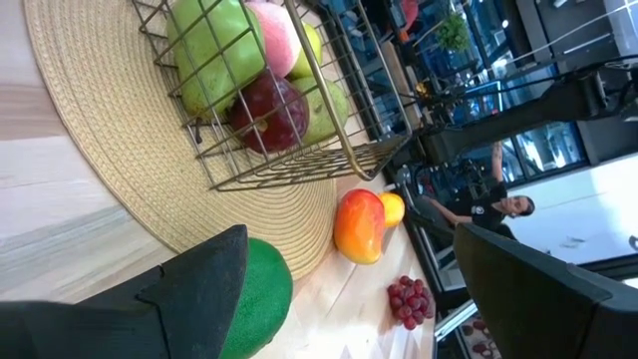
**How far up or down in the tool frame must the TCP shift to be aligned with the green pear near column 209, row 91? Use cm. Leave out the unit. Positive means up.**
3.8

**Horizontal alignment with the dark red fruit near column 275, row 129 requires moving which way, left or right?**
left

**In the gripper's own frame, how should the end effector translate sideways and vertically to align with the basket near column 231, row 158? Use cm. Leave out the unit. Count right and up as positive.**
-9.2, -2.2

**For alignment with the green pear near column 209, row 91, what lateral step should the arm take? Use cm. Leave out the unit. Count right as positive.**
-9.4

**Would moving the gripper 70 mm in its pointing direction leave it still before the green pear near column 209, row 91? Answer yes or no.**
Yes

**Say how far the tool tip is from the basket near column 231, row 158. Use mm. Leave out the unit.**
205

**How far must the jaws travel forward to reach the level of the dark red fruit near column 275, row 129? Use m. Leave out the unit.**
0.178

